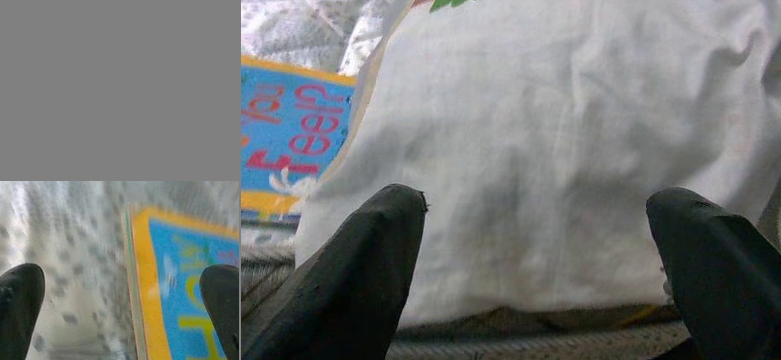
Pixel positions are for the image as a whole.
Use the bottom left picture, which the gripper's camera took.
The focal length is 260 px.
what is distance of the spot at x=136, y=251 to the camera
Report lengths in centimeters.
The spot at x=136, y=251 sits about 20.3 cm away.
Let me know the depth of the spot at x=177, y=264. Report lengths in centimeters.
It's roughly 20.6 cm from the lens.
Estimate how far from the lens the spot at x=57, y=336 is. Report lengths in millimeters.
Roughly 149 mm.
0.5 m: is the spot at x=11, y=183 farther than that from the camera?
no
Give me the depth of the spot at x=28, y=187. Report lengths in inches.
About 8.1 in.
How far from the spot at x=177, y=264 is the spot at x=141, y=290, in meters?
About 0.042 m apart.
